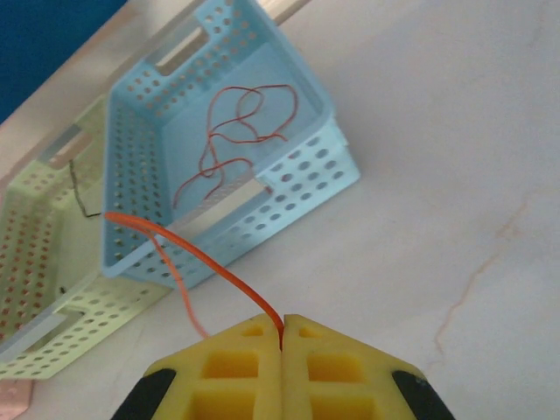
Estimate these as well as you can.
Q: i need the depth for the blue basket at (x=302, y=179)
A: It's about 24.6 cm away.
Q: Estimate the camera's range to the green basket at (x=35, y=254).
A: I'd say 45.5 cm.
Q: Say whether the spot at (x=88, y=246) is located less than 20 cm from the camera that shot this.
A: No
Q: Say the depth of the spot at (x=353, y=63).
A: 34.1 cm from the camera.
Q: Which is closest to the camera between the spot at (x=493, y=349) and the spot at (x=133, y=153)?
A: Closer: the spot at (x=493, y=349)
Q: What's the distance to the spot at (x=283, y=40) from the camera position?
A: 26.7 cm or so.
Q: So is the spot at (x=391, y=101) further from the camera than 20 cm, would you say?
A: Yes
